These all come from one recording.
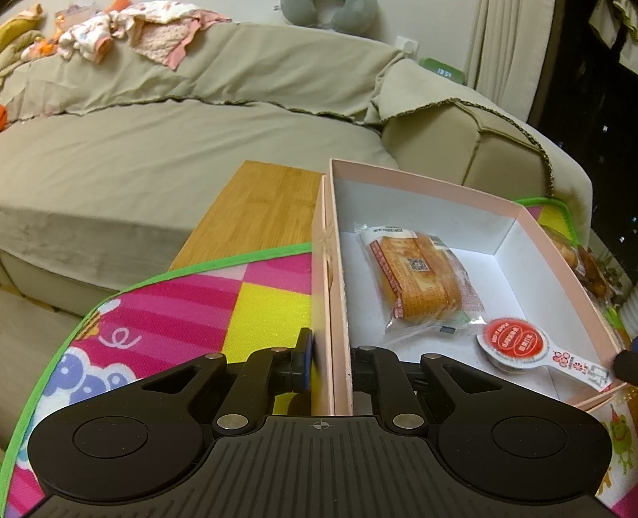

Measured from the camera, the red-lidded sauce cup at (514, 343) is 165 millimetres away.
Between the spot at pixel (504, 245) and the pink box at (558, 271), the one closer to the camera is the pink box at (558, 271).
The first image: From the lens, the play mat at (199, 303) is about 171 millimetres away.
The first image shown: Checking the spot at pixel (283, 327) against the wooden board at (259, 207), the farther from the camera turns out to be the wooden board at (259, 207).
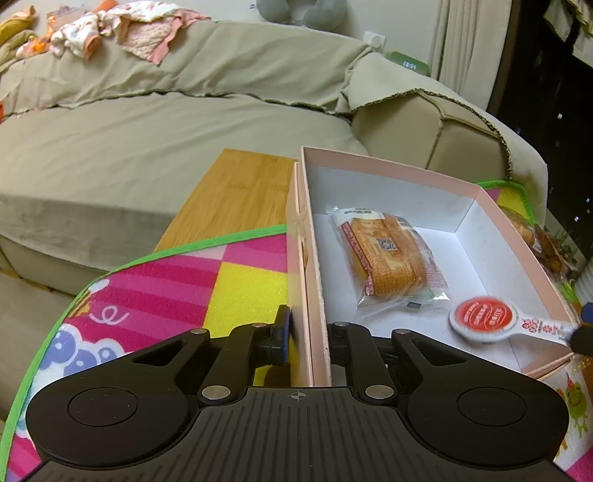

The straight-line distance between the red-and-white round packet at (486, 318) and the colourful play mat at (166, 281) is 222 millimetres.
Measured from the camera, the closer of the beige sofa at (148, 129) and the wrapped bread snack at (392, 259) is the wrapped bread snack.
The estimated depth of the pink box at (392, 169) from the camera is 212 millimetres.
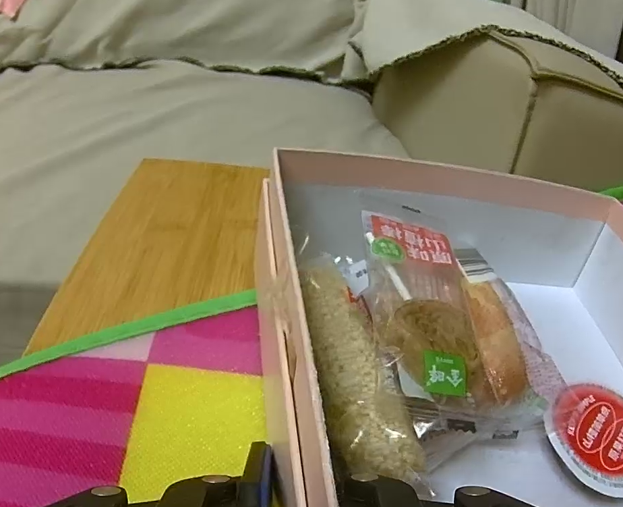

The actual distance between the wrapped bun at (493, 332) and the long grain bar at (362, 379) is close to 63 millimetres.
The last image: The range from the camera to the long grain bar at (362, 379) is 147 millimetres.
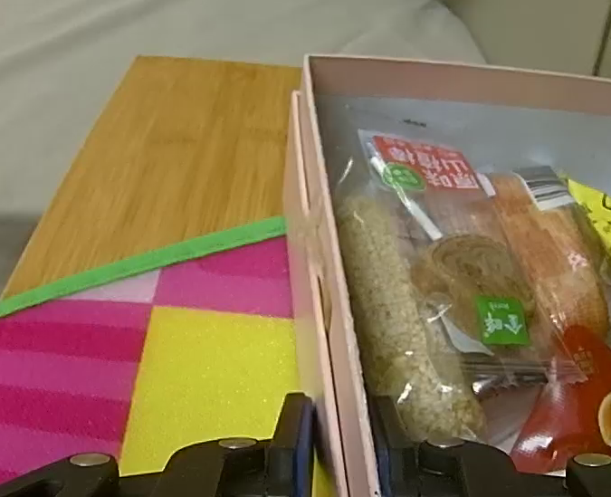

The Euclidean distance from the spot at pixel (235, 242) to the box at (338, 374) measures 131 millimetres.
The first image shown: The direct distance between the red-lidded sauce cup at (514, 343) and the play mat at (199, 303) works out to 207 millimetres.
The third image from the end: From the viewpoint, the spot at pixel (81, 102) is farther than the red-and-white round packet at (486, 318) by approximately 551 millimetres.
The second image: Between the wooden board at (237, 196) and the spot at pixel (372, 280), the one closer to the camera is the spot at pixel (372, 280).
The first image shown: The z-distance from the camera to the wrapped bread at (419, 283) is 176 millimetres.
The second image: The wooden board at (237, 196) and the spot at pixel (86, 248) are 385 millimetres apart.
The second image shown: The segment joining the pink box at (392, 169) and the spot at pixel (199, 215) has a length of 171 millimetres.
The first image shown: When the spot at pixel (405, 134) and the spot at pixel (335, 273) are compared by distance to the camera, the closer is the spot at pixel (335, 273).
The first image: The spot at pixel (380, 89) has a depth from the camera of 706 millimetres.
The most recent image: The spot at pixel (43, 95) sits 475 millimetres from the camera.
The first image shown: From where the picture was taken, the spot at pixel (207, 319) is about 163 millimetres away.
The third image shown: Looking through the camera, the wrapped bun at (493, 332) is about 180 millimetres away.
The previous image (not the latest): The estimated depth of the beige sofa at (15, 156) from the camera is 479 millimetres.
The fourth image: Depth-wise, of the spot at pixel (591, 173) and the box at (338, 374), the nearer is the box at (338, 374).
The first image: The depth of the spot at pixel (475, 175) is 335 millimetres.
